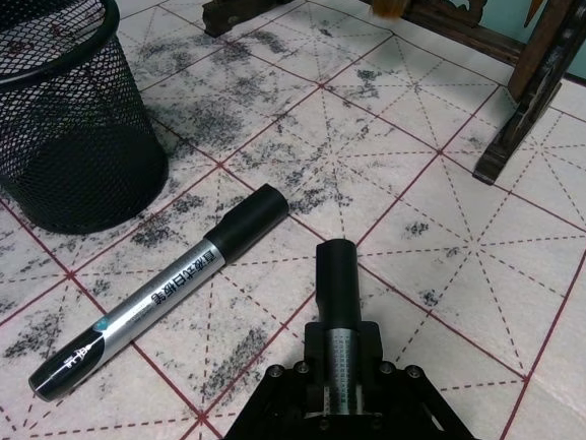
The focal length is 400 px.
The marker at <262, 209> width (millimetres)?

16 millimetres.

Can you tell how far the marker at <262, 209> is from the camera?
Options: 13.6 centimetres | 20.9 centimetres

20.9 centimetres

